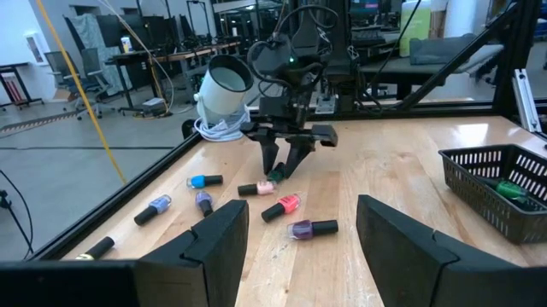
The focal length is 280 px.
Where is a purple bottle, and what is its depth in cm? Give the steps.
Position in the image: (304, 229)
Edge pixels: (287, 229), (338, 229)
Span in pixels = 338 - 287 = 51 px
Actual span ~ 6.3 cm
Distance = focal length * actual span / span in pixels = 280 * 6.3 / 51 = 34.6 cm
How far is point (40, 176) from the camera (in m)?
2.562
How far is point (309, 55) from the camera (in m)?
0.487
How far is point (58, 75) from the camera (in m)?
4.461
